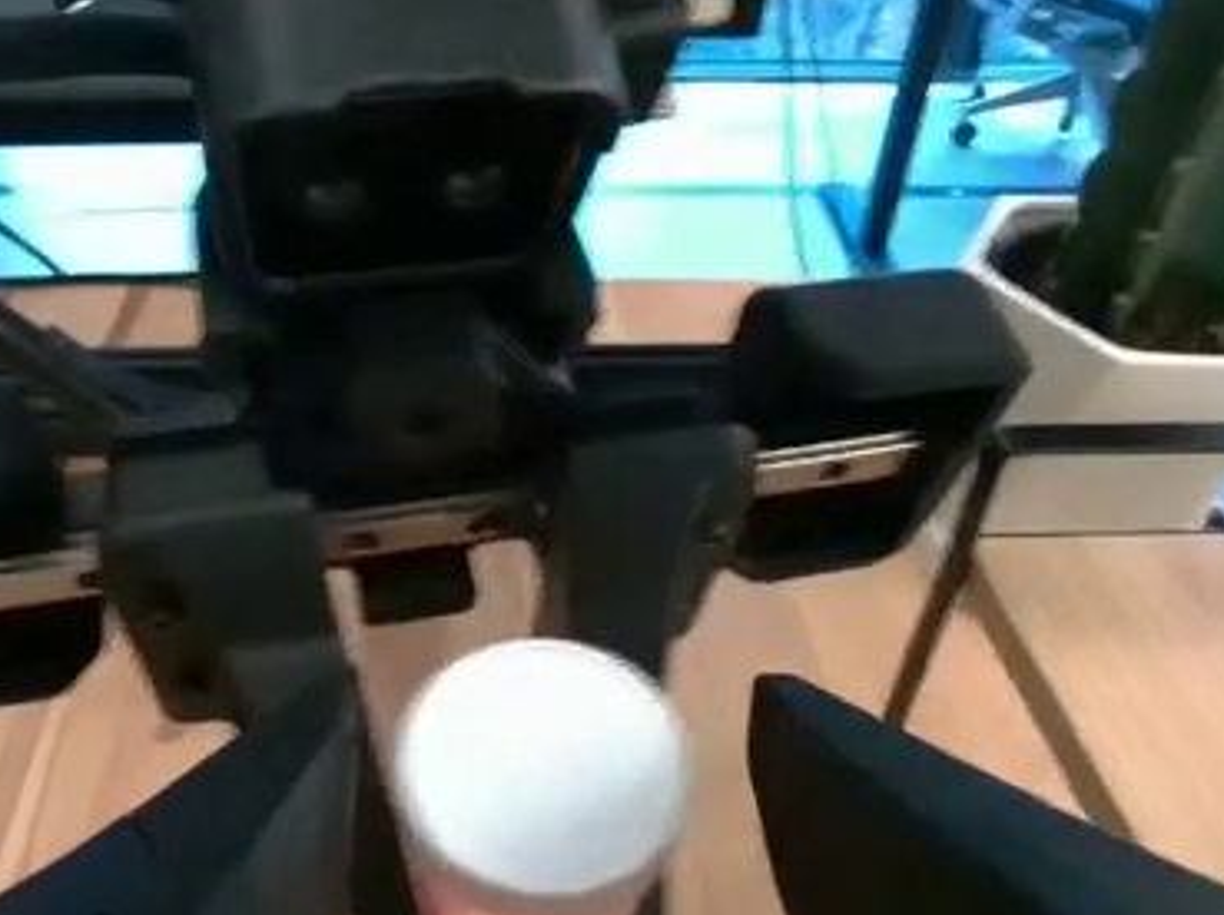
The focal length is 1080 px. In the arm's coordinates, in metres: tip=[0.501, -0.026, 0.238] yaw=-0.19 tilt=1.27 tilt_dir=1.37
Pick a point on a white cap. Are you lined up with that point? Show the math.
White cap: pixel (532, 767)
Going straight down, the gripper lands at: (574, 716)
Error right in the image ≈ -0.005 m
Error up in the image ≈ -0.011 m
Image right, in the arm's axes = (cos(yaw), sin(yaw)) = (cos(-0.19), sin(-0.19)) = (0.982, -0.189)
Image up, in the arm's axes = (-sin(yaw), cos(yaw)) = (0.189, 0.982)
Move = error right × image right + error up × image up = -0.005 × (0.982, -0.189) + (-0.011) × (0.189, 0.982) = (-0.007, -0.010) m
Goal = tip + move = (0.501, -0.026) + (-0.007, -0.010) = (0.494, -0.036) m
Length of the move = √((-0.007)² + (-0.010)²) = 0.012 m
Lined up (within 0.02 m)? 0.012 < 0.02, so yes
